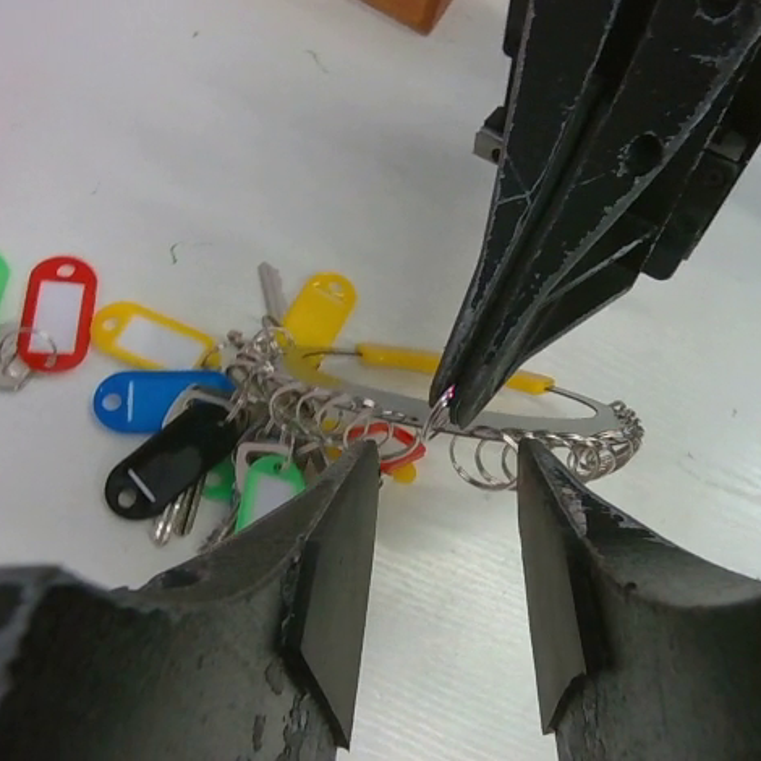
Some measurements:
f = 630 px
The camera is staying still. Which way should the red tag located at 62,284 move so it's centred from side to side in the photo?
right
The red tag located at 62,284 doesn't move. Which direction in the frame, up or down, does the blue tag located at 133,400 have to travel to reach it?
up
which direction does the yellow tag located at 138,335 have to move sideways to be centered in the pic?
right
